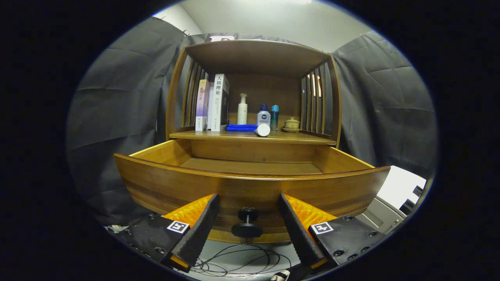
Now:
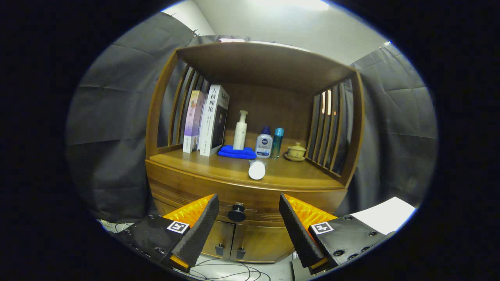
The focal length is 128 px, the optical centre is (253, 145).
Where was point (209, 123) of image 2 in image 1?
[217, 103]
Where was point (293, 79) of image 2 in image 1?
[281, 66]
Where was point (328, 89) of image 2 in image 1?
[311, 73]
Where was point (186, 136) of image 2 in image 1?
[198, 117]
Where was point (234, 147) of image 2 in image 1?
[239, 123]
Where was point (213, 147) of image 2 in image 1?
[221, 124]
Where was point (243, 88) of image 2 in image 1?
[239, 76]
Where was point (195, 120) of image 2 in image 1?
[204, 103]
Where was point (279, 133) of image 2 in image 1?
[275, 109]
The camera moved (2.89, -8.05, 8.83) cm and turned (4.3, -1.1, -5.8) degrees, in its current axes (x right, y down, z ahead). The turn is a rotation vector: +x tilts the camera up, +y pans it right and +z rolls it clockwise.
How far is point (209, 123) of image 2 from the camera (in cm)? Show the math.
Same point in image 1: (217, 103)
Lens distortion: too large to triangulate
Depth ≈ 38.2 cm
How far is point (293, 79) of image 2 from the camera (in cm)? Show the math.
Same point in image 1: (281, 66)
Lens distortion: too large to triangulate
Depth ≈ 42.6 cm
